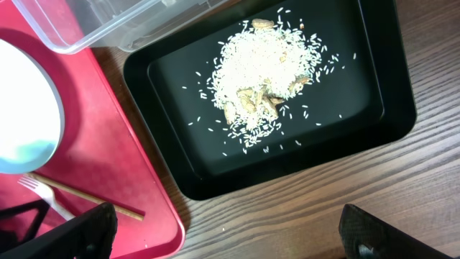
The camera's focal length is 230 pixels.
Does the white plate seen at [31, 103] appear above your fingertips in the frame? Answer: yes
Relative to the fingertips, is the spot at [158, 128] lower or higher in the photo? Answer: higher
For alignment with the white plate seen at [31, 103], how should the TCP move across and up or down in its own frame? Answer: left: 261 mm and down: 25 mm
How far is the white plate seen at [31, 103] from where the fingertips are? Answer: ~340 mm
